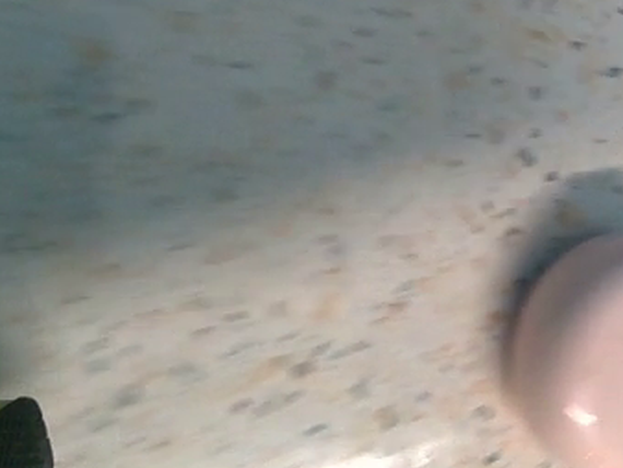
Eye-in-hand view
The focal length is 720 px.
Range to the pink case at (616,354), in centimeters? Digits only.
13.1
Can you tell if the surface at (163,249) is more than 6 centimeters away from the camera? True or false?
True.
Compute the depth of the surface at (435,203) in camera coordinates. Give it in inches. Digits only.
5.2
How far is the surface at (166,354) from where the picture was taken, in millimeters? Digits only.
118
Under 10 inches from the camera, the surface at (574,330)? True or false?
True.
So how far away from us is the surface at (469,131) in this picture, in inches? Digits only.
5.2
